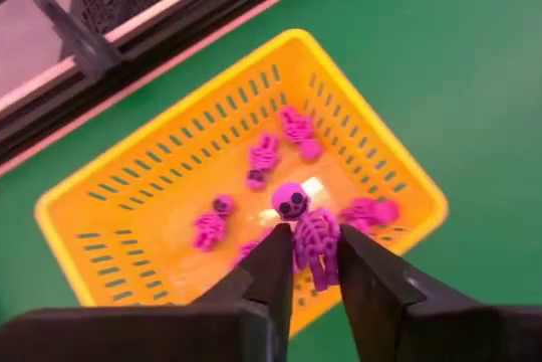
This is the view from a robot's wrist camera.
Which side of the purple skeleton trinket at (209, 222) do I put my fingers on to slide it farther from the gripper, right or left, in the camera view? right
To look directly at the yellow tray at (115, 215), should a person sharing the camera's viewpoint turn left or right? left
